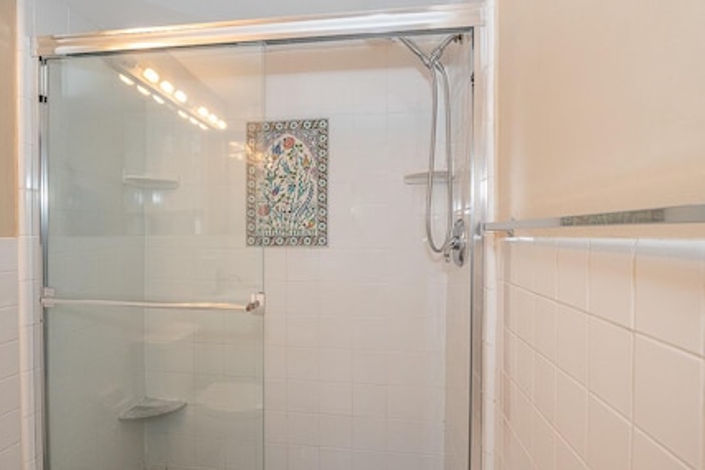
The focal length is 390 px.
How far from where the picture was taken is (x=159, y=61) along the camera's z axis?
1.44m

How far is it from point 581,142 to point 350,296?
4.62 ft

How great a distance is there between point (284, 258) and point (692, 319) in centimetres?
168

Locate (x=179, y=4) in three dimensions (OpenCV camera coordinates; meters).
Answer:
(-0.70, -0.91, 1.49)

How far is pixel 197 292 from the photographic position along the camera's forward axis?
4.69 ft

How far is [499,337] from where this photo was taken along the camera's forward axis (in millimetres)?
1174

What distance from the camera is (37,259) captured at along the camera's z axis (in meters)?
1.30

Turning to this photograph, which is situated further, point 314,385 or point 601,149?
point 314,385

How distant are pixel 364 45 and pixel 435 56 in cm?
40

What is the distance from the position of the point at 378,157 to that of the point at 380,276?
591mm

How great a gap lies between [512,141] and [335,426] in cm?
158

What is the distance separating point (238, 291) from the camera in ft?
4.72

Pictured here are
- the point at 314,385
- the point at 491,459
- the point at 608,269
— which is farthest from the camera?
the point at 314,385

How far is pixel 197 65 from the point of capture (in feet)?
4.69

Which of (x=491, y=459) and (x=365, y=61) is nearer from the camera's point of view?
(x=491, y=459)

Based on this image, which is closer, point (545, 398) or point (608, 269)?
point (608, 269)

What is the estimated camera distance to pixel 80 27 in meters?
1.52

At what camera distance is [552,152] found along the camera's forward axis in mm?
824

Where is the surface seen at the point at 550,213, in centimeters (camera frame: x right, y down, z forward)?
(38, -4, 83)

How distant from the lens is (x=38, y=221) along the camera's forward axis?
51.6 inches

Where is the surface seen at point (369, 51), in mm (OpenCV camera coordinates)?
(60, -900, 1963)

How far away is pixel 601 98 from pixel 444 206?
1.28 m

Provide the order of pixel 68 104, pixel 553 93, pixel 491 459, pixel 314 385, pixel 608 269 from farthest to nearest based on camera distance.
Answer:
pixel 314 385, pixel 68 104, pixel 491 459, pixel 553 93, pixel 608 269
